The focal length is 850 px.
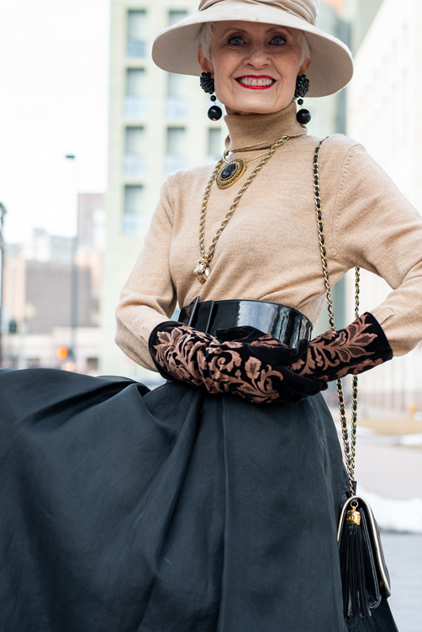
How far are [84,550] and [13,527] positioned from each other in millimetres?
172

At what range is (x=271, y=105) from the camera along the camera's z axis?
2070mm

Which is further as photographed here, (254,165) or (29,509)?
(254,165)

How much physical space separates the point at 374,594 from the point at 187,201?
1051mm

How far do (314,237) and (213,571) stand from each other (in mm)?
776

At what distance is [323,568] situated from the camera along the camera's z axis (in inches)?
65.5

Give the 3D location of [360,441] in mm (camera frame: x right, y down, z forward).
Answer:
(3140, 2647, 17971)

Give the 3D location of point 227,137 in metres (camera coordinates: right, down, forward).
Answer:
(0.04, -0.46, 2.20)

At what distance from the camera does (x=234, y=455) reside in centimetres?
173

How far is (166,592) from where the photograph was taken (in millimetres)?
1570

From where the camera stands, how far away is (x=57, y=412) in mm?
1803

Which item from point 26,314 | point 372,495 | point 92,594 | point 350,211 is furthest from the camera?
point 26,314

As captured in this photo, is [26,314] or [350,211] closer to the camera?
[350,211]

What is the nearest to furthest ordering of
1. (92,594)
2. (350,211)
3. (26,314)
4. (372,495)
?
(92,594) → (350,211) → (372,495) → (26,314)

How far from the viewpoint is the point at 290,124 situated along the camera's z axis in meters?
2.13

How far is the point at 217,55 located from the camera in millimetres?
2102

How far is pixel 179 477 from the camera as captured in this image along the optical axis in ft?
5.54

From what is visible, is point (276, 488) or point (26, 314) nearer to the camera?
point (276, 488)

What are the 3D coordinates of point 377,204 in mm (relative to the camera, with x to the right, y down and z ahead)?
(362, -243, 1873)

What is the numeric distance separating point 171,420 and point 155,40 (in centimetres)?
98

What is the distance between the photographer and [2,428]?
1.73 metres

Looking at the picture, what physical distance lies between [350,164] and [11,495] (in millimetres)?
1034

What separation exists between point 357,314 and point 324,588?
61 centimetres
